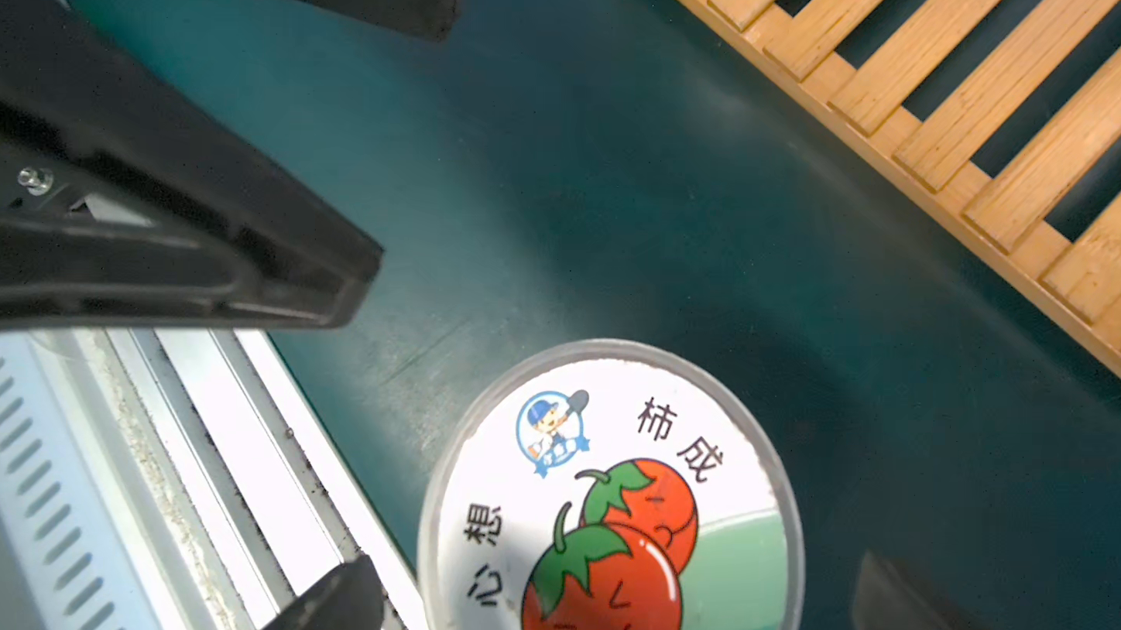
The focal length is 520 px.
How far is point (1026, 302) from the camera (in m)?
0.20
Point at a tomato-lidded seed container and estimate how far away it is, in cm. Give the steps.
Pixel: (613, 570)
Edges: (425, 600), (799, 524)
Size in the image = sqrt((799 - 425)^2 + (600 - 524)^2) = 382 px
Real size ≈ 7.6 cm
Distance from the camera = focal length * real size / size in the image = 520 * 7.6 / 382 = 10.3 cm
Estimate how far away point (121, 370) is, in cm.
23.1
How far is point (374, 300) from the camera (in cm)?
22.5
